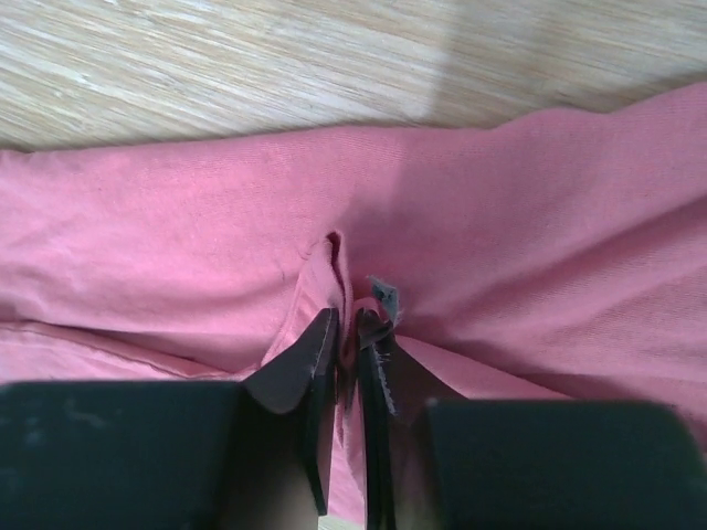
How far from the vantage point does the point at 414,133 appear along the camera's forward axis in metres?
0.14

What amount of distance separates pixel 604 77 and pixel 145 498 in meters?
0.13

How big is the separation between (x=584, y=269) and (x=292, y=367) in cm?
9.7

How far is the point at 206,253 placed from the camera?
18.9 cm

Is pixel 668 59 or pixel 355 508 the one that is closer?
pixel 668 59

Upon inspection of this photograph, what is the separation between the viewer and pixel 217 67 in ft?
0.51

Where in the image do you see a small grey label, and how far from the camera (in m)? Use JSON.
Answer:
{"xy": [383, 295], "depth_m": 0.159}

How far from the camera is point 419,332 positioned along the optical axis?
17.0 cm

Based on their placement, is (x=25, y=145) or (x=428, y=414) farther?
(x=25, y=145)

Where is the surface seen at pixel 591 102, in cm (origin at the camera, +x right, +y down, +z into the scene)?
(6.4, -4.4, 11.7)

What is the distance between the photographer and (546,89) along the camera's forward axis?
11.9 cm

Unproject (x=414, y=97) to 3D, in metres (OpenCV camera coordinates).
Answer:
(0.019, -0.052, 0.134)

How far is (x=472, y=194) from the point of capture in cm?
13.7

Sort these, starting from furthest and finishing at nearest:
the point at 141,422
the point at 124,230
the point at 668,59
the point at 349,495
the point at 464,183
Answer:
1. the point at 349,495
2. the point at 124,230
3. the point at 464,183
4. the point at 668,59
5. the point at 141,422

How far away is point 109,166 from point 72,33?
5.3 cm

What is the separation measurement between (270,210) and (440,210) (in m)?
0.07

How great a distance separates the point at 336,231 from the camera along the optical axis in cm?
15.9

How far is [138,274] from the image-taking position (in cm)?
21.8
